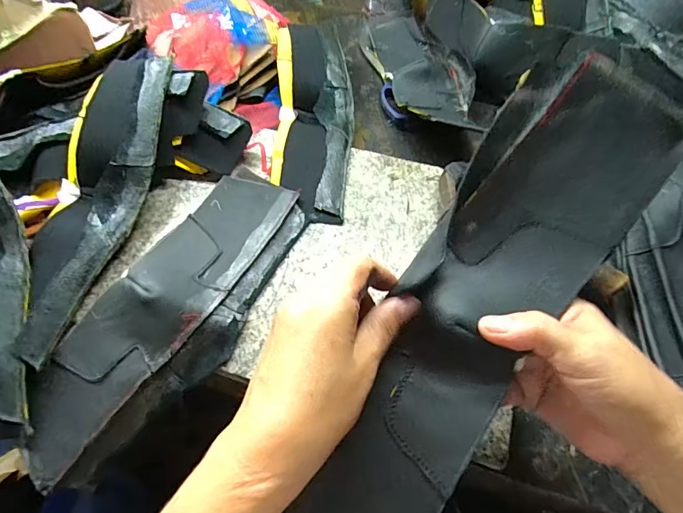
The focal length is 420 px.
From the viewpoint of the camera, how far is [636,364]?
0.710ft

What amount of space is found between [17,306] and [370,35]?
0.553 m

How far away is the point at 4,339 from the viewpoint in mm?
329

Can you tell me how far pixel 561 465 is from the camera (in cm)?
30.6

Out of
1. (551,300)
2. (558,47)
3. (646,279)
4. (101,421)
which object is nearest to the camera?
(551,300)

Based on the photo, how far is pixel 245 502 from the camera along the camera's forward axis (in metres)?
0.188

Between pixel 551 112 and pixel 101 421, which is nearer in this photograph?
pixel 551 112

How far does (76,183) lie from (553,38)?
0.528 meters

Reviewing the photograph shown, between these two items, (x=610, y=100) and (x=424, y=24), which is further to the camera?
(x=424, y=24)

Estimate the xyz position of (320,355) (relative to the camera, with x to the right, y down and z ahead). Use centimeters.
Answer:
(-1.0, 4.9, 20.4)

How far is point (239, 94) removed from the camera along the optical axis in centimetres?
51.3

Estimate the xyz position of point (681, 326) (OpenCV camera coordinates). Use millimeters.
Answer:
(263, 54, 325)

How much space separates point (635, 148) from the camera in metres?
0.237

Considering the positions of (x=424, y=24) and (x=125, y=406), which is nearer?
(x=125, y=406)

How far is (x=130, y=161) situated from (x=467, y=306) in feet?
1.073

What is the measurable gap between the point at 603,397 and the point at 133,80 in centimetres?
45.6

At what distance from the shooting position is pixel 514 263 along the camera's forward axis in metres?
0.257

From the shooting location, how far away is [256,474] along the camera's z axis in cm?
19.1

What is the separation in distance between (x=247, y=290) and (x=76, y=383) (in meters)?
0.150

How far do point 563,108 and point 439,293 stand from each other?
12.9 cm

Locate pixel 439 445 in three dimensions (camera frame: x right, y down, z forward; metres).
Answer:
(0.056, 0.108, 0.237)

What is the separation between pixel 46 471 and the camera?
1.023 ft

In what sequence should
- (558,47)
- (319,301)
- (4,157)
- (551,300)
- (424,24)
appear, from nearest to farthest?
1. (319,301)
2. (551,300)
3. (4,157)
4. (558,47)
5. (424,24)
